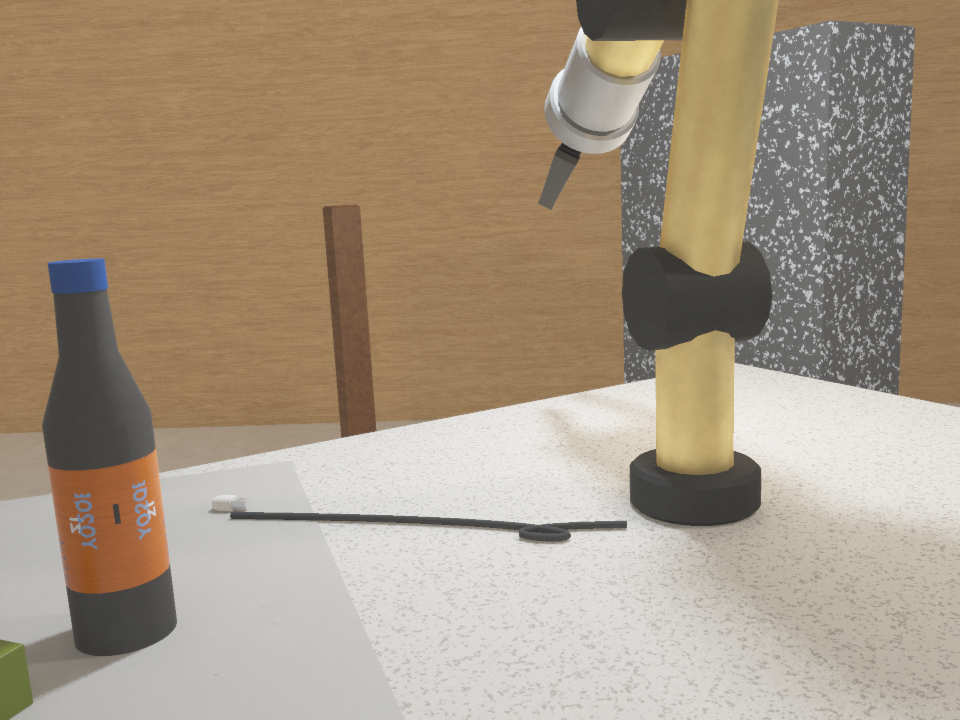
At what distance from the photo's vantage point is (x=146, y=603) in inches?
20.71

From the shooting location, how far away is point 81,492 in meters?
0.50

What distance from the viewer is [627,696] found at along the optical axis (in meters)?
0.46

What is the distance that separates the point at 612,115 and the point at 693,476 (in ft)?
1.04

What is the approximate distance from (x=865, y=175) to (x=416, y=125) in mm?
2766

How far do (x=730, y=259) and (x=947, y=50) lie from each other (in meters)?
3.84

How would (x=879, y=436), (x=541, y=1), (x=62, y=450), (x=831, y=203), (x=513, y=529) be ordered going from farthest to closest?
(x=541, y=1) → (x=831, y=203) → (x=879, y=436) → (x=513, y=529) → (x=62, y=450)

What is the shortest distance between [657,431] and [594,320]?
3426mm

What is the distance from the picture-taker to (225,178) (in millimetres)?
4064

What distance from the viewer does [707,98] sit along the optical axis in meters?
0.60

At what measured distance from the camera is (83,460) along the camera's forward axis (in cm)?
49.8

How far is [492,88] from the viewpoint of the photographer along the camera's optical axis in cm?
392.0

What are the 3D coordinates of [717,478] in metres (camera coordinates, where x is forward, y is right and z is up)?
(0.673, 0.182, -0.091)

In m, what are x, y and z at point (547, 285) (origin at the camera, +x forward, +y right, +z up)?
(4.079, 0.313, 0.345)

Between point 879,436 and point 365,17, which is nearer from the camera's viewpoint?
point 879,436

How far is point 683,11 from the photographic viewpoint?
2.117 feet

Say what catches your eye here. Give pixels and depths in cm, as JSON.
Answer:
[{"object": "plug", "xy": [229, 503], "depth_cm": 74.6}]

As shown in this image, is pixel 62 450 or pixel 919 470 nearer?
pixel 62 450
